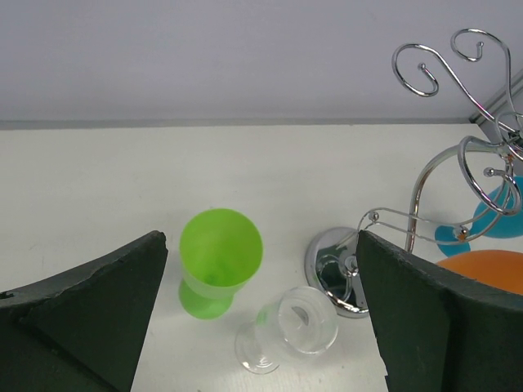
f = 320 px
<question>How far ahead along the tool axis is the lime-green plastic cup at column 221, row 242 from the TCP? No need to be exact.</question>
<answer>The lime-green plastic cup at column 221, row 242 is 11 cm ahead.</answer>
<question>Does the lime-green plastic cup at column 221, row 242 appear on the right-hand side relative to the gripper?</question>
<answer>No.</answer>
